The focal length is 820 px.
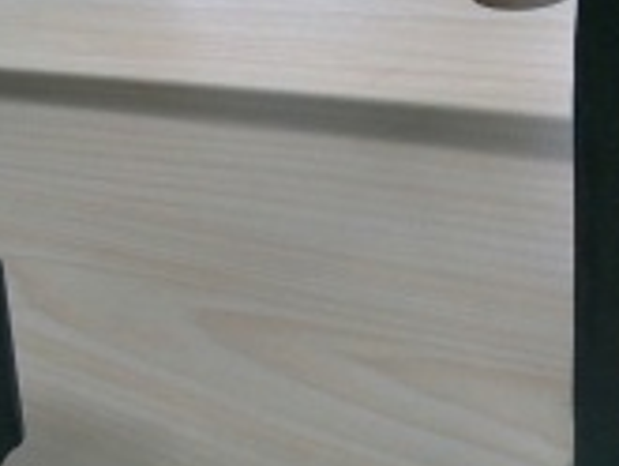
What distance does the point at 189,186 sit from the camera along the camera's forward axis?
28.0cm

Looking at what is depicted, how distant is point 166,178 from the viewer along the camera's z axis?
0.285m

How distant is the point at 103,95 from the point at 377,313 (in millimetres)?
193

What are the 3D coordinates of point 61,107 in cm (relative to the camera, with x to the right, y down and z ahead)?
(-10.5, -5.3, 34.9)

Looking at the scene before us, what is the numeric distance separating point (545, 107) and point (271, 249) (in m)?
0.122

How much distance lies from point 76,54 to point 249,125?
136 millimetres

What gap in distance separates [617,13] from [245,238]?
152 mm

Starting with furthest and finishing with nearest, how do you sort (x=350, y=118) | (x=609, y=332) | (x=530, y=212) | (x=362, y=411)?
1. (x=350, y=118)
2. (x=530, y=212)
3. (x=362, y=411)
4. (x=609, y=332)

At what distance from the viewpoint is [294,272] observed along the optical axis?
0.232 metres

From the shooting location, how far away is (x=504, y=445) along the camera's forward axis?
17.4 centimetres

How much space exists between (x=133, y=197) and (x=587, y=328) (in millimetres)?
176

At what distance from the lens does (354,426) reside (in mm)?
183

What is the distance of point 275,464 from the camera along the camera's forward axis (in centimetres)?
17.7

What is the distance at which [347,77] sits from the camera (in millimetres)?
337

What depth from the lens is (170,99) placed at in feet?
1.119

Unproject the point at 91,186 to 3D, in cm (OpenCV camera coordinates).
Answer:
(-7.6, -1.7, 28.9)

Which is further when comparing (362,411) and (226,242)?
(226,242)

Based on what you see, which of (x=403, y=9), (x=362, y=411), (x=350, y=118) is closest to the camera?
(x=362, y=411)

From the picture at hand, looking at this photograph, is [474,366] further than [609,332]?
Yes

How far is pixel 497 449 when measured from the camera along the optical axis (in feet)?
0.570

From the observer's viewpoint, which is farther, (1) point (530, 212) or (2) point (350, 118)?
(2) point (350, 118)

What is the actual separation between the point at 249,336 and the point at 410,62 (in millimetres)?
172

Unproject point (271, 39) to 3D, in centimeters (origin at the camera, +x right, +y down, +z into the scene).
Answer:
(-1.7, -9.0, 38.2)
